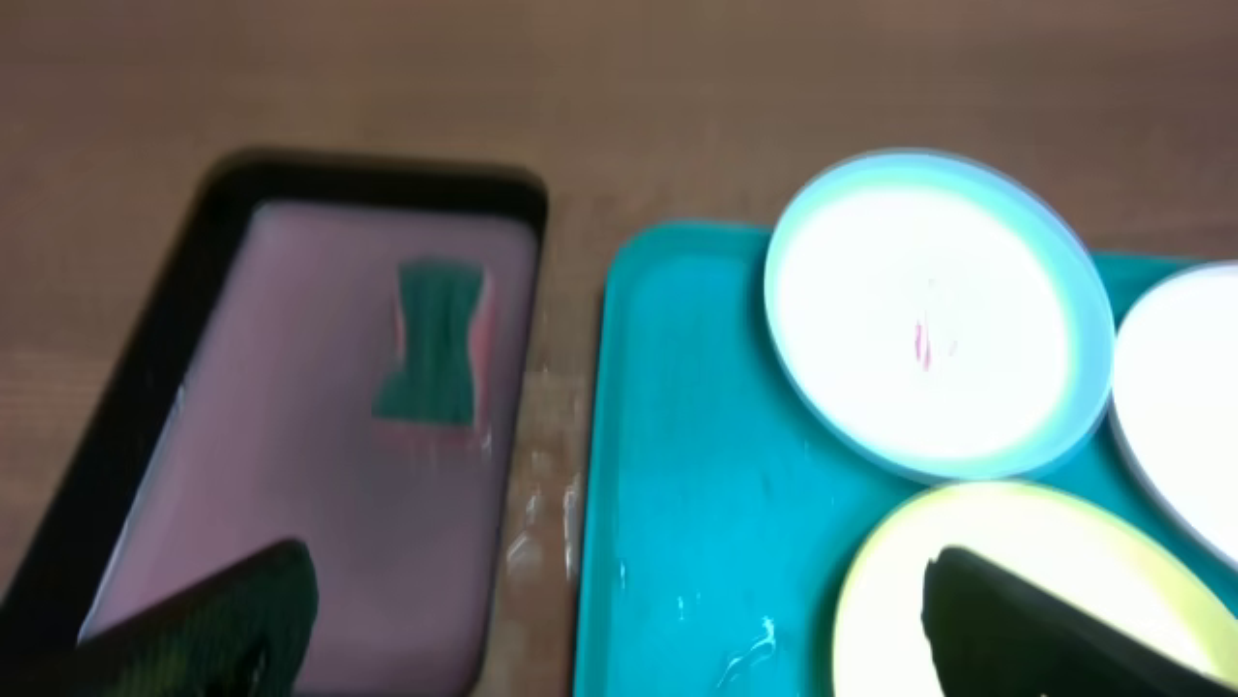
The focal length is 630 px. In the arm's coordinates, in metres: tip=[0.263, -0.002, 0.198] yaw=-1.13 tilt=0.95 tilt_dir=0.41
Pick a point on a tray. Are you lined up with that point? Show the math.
Tray: at (676, 483)
Going straight down, the gripper lands at: (590, 646)
Gap right in the picture ≈ 0.039 m
Gap up in the picture ≈ 0.074 m
Picture right, in the arm's axes = (cos(yaw), sin(yaw)) = (cos(-1.13), sin(-1.13)) = (0.427, -0.904)
Picture up, in the arm's axes = (-sin(yaw), cos(yaw)) = (0.904, 0.427)
Move = gap right × picture right + gap up × picture up = 0.039 × (0.427, -0.904) + 0.074 × (0.904, 0.427) = (0.084, -0.004) m
New position = tip + move = (0.263, -0.002) + (0.084, -0.004) = (0.347, -0.006) m
Distance to move = √(0.084² + (-0.004)²) = 0.084 m
Lined up (within 0.02 m)? 0.084 ≥ 0.02, so no
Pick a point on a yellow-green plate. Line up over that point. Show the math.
Yellow-green plate: at (1006, 533)
Going straight down, the gripper lands at: (590, 646)
Gap right in the picture ≈ 0.193 m
Gap up in the picture ≈ 0.049 m
Picture right, in the arm's axes = (cos(yaw), sin(yaw)) = (cos(-1.13), sin(-1.13)) = (0.427, -0.904)
Picture up, in the arm's axes = (-sin(yaw), cos(yaw)) = (0.904, 0.427)
Move = gap right × picture right + gap up × picture up = 0.193 × (0.427, -0.904) + 0.049 × (0.904, 0.427) = (0.127, -0.154) m
New position = tip + move = (0.263, -0.002) + (0.127, -0.154) = (0.390, -0.156) m
Distance to move = √(0.127² + (-0.154)²) = 0.200 m
Lined up before moving (within 0.02 m)? 0.200 ≥ 0.02, so no
